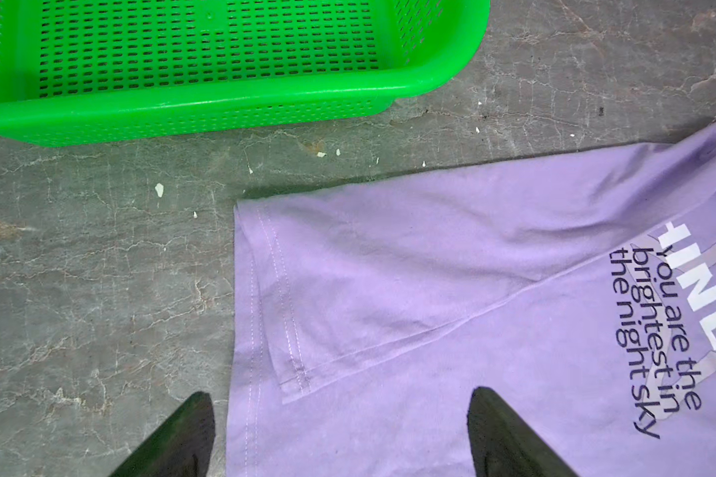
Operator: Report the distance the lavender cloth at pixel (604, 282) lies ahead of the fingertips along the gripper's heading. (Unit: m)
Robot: Around 0.161 metres to go.
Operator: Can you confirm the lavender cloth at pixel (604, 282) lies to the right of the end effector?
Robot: Yes
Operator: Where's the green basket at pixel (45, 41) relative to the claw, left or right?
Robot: Left, as far as I can tell.
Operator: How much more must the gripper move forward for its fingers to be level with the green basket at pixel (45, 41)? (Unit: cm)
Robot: 24.9 centimetres in the pointing direction.
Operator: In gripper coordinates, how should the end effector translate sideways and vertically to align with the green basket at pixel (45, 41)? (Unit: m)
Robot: The sideways and vertical offset from the gripper's axis to the green basket at pixel (45, 41) is 0.239 metres left and 0.091 metres up.
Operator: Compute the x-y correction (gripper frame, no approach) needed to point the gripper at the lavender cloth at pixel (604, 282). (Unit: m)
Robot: The gripper should go 0.217 metres right and 0.074 metres down.
